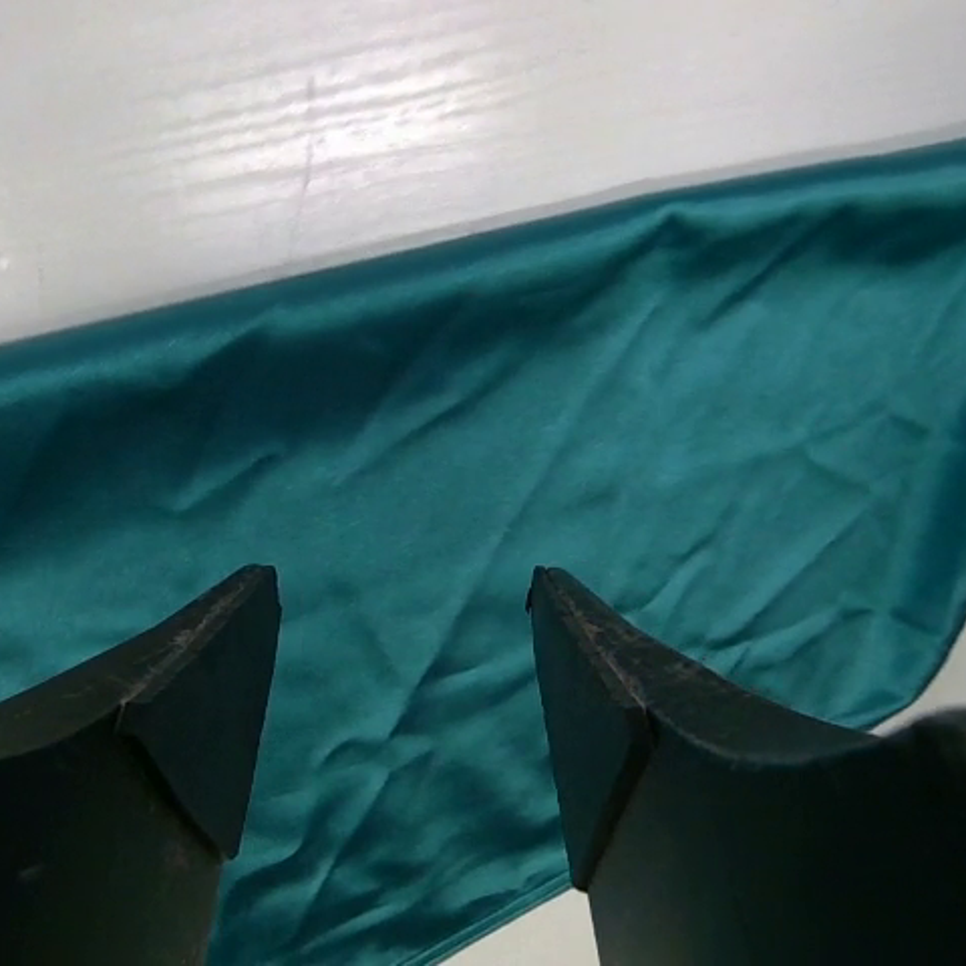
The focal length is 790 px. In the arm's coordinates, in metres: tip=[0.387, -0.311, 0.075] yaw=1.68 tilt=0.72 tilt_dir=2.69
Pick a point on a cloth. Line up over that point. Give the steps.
Cloth: at (765, 403)
Going straight down, the gripper lands at: (312, 497)
Gap right in the image ≈ 0.156 m
Gap up in the image ≈ 0.011 m
Image right, in the arm's axes = (cos(yaw), sin(yaw)) = (cos(1.68), sin(1.68)) = (-0.109, 0.994)
Image up, in the arm's axes = (-sin(yaw), cos(yaw)) = (-0.994, -0.109)
Move = gap right × image right + gap up × image up = 0.156 × (-0.109, 0.994) + 0.011 × (-0.994, -0.109) = (-0.028, 0.154) m
New position = tip + move = (0.387, -0.311) + (-0.028, 0.154) = (0.359, -0.157) m
Length of the move = √((-0.028)² + 0.154²) = 0.157 m
Already lined up (within 0.02 m)? 0.157 ≥ 0.02, so no
